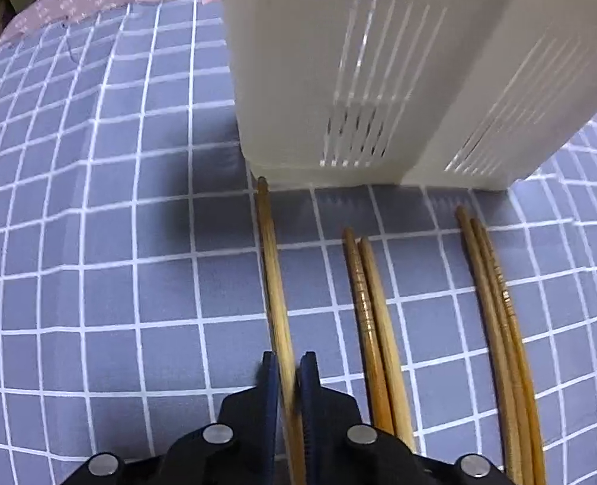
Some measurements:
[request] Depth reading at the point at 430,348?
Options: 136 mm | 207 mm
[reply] 136 mm
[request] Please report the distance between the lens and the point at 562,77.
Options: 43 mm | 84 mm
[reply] 84 mm
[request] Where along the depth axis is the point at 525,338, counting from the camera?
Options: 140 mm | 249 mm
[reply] 140 mm
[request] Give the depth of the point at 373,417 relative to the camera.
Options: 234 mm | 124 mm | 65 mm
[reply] 124 mm
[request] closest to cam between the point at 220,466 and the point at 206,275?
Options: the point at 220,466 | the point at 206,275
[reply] the point at 220,466
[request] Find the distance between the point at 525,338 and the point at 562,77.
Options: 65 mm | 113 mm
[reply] 113 mm
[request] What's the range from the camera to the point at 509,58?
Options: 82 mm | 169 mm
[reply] 82 mm
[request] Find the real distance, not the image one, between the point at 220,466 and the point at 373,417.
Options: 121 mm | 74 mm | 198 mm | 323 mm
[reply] 74 mm
